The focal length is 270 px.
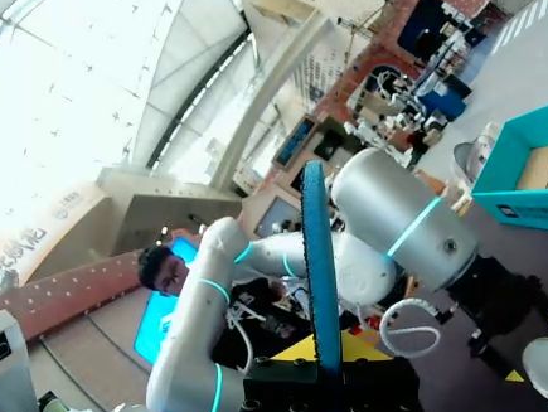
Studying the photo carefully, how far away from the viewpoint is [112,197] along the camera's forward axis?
5216 mm

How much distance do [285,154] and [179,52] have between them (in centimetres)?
411.2

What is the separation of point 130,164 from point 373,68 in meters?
6.520

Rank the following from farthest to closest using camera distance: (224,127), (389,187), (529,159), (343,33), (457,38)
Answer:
(224,127) > (343,33) > (457,38) > (529,159) > (389,187)

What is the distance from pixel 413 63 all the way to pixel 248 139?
4930mm

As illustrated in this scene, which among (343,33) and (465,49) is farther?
(343,33)

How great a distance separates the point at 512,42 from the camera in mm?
2490

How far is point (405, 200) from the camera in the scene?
0.273 meters

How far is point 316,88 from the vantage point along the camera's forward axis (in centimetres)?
694.3

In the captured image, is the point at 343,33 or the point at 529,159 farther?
the point at 343,33

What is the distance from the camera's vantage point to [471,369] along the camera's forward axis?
36.3 centimetres

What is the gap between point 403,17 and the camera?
4.522m

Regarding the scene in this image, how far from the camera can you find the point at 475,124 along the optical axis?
2657mm

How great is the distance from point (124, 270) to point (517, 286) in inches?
167.37

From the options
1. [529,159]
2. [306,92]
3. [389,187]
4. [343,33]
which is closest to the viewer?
[389,187]

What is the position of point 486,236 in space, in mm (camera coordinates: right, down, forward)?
(615, 75, 588)

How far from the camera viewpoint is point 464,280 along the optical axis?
0.235m

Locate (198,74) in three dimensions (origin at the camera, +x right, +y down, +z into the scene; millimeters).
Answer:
(-2281, -3665, 6647)

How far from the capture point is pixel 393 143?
465.4cm

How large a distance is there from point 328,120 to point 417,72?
8.593 feet

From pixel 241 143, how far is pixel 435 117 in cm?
524.6

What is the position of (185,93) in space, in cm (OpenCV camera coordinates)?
(-257.5, -311.2, 668.2)

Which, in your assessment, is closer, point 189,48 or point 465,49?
point 465,49
